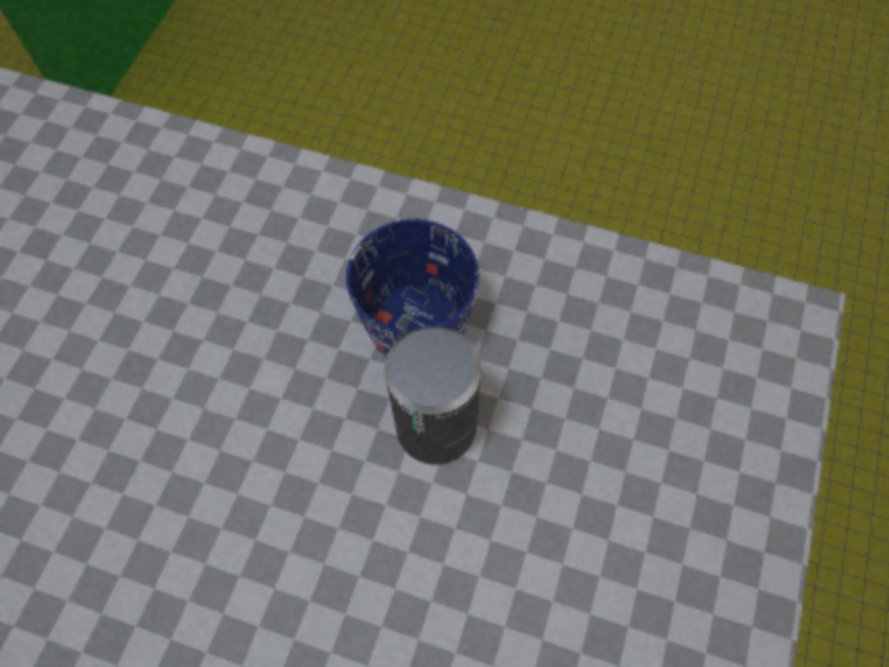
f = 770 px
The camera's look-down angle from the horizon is 63 degrees.
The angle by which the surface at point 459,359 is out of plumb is 90 degrees.
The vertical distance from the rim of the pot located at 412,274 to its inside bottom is 83 mm.
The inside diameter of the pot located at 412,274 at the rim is 97 mm.
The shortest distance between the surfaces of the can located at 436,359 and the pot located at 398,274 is 12 mm.
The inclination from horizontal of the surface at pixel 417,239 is 84 degrees.
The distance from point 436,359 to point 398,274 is 165 mm.
